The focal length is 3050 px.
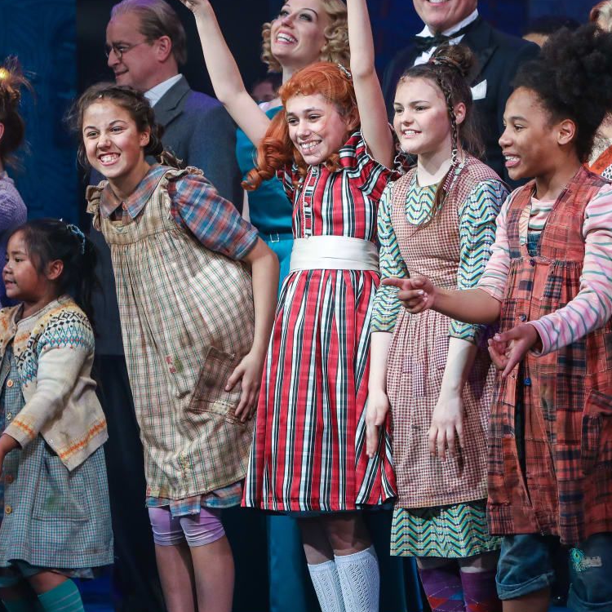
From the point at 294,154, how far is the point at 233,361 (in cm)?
56

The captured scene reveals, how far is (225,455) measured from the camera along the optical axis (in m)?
7.79

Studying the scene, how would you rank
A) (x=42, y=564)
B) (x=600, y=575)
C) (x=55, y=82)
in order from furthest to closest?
(x=55, y=82)
(x=42, y=564)
(x=600, y=575)

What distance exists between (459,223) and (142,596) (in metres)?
2.55

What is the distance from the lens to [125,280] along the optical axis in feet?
26.4

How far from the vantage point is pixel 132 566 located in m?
9.32

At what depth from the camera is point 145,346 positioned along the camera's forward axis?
26.0ft

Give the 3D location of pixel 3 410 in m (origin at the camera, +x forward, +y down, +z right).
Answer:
(8.27, 0.28, -0.82)

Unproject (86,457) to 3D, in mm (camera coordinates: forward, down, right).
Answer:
(8073, 400, -580)

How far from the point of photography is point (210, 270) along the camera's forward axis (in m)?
7.93

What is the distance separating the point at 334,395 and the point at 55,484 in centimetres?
103

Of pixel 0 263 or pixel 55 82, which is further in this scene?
pixel 55 82

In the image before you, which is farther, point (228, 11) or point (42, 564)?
point (228, 11)

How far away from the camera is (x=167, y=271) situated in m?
7.88

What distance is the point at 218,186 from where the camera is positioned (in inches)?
353

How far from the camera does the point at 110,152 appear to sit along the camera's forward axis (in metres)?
7.97

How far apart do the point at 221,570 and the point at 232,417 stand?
0.40 meters

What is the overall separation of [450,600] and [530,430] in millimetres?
607

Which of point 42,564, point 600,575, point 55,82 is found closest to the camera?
point 600,575

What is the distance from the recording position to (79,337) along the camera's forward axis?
26.9ft

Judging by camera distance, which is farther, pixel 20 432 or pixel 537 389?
pixel 20 432

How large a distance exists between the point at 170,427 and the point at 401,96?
1153mm

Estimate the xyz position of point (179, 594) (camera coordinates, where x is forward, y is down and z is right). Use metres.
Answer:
(7.84, 0.74, -0.32)
